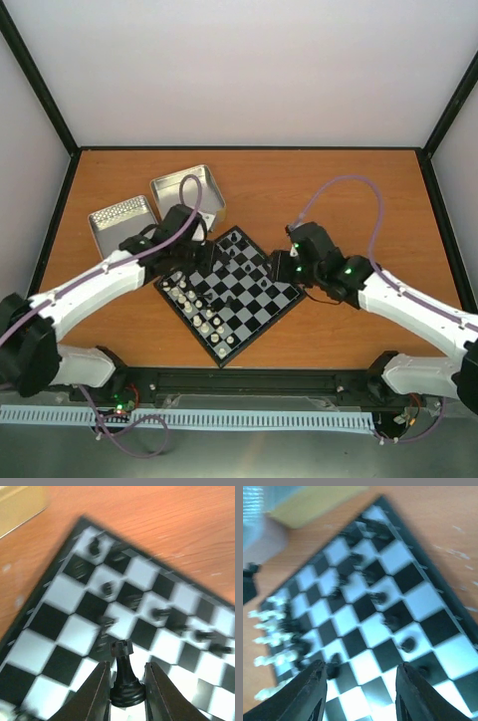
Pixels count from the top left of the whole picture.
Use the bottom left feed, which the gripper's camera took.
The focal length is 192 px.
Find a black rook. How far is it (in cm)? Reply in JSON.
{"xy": [126, 679], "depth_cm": 9.0}
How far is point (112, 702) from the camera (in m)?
0.088
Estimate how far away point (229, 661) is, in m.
0.244
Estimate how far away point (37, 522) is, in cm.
22.5
